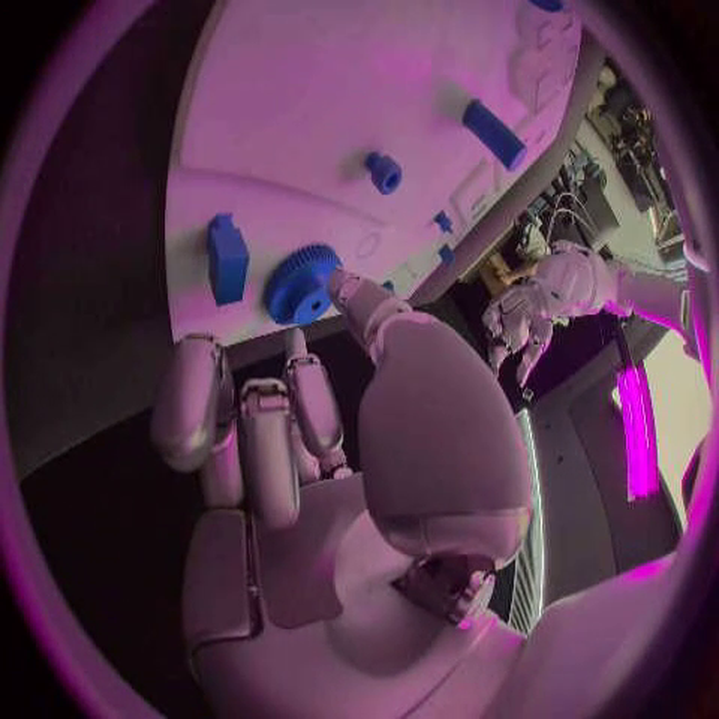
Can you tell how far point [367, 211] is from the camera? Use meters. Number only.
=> 0.119
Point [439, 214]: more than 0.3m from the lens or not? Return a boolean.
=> False
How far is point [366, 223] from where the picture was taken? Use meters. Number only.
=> 0.139
